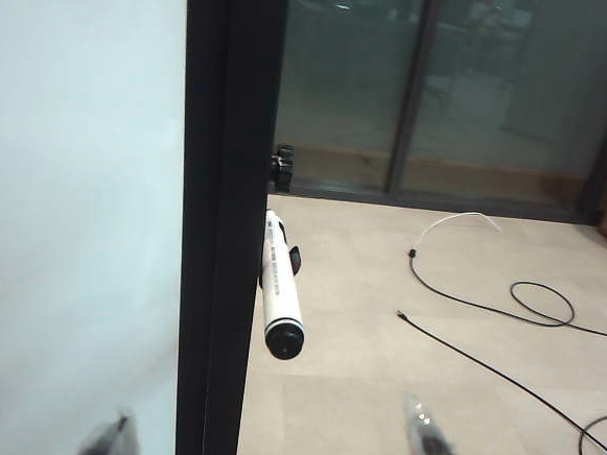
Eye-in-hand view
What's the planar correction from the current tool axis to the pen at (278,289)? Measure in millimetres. It's 10mm left and 43mm down in the gripper's frame.
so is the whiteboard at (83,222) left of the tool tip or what yes
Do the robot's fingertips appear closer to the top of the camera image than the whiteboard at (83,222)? No.
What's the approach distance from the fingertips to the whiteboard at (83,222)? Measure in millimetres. 121mm from the fingertips.
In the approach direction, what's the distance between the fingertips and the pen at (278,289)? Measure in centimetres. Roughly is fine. It's 10cm.
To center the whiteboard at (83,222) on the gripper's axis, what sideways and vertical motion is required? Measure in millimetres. Shift 98mm left and 22mm down.
